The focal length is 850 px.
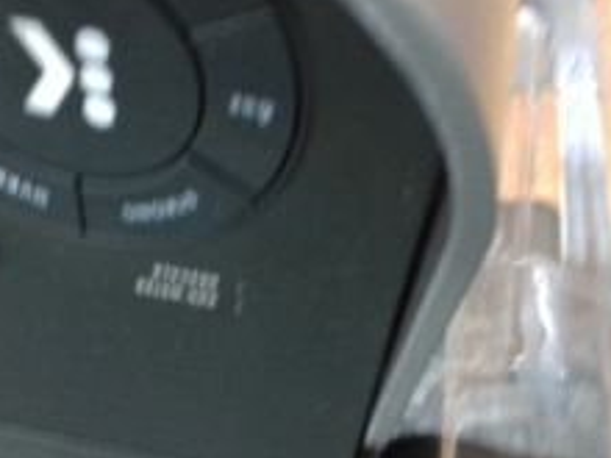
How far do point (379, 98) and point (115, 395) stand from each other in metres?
0.10

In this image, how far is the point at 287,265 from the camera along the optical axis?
14.1 centimetres

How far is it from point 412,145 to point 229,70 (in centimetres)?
2.7

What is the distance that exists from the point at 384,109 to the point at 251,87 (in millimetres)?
18

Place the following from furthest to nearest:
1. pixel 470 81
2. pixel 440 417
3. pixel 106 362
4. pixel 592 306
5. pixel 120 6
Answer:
pixel 592 306 → pixel 440 417 → pixel 106 362 → pixel 120 6 → pixel 470 81

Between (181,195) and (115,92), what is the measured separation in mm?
20

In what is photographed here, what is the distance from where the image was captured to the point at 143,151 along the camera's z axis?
0.13m

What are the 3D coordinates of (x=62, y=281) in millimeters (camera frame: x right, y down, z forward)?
(-44, 10, 155)

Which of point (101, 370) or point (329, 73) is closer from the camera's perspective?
point (329, 73)

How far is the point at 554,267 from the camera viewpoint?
0.28m

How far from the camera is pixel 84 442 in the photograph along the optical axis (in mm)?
196

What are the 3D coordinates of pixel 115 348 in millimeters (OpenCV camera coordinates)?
(-37, 23, 167)

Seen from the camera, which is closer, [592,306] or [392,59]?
[392,59]

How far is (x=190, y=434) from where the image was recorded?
0.19 metres

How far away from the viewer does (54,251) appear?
5.84 inches

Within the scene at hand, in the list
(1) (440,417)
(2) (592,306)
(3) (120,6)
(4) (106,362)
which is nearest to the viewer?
(3) (120,6)

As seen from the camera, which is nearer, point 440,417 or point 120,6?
point 120,6

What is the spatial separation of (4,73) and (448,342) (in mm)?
165

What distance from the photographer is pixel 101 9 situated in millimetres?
110

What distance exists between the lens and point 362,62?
110mm

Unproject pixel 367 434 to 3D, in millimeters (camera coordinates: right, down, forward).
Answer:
(13, 42, 175)

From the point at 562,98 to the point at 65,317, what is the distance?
0.27 m

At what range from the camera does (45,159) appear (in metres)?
0.13
